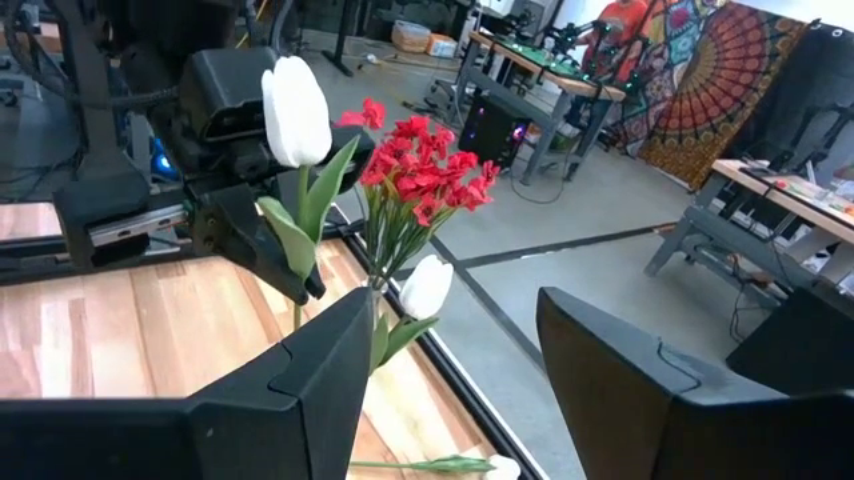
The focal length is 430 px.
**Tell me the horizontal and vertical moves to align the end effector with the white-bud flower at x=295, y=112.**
Move 67 mm left and 40 mm up to align with the white-bud flower at x=295, y=112.

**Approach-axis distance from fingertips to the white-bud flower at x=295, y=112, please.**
Around 97 mm forward.

